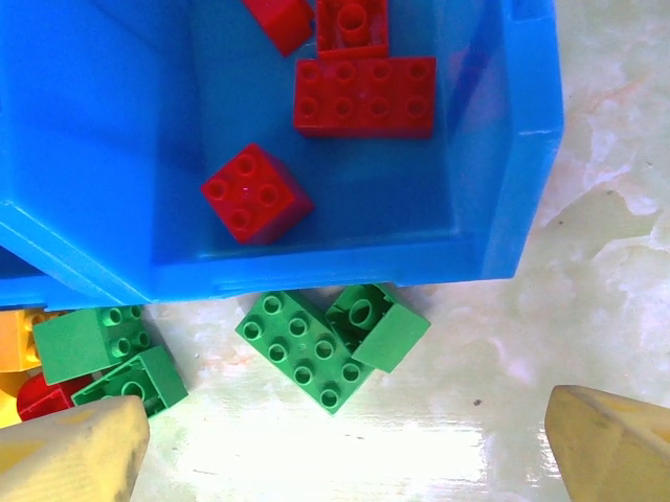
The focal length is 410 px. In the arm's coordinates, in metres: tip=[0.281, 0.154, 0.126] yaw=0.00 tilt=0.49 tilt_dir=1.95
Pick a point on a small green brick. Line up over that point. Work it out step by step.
Small green brick: pixel (82, 342)
Where the gripper would land: (383, 338)
Error right in the image: about -0.149 m
Error up in the image: about -0.003 m
Image right, in the arm's axes = (cos(yaw), sin(yaw)) = (cos(0.00), sin(0.00)) = (1.000, 0.000)
Image up, in the arm's axes = (-sin(yaw), cos(yaw)) = (0.000, 1.000)
Move = error right * image right + error up * image up = -0.149 * (1.000, 0.000) + (-0.003) * (0.000, 1.000) = (-0.149, -0.003) m
Target = tip + move = (0.281, 0.154) + (-0.149, -0.003) = (0.132, 0.151) m
Distance to move = sqrt((-0.149)^2 + (-0.003)^2) = 0.149 m
Lined up before moving (within 0.02 m)? 0.149 >= 0.02, so no
